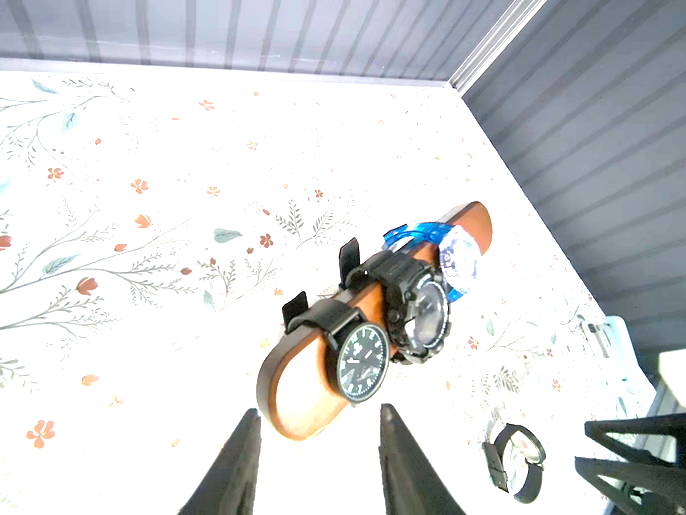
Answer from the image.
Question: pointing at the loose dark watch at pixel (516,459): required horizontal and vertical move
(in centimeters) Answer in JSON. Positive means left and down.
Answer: {"left_cm": -24.9, "down_cm": 28.2}

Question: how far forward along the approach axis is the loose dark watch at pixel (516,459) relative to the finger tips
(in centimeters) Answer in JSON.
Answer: {"result_cm": 15.0}

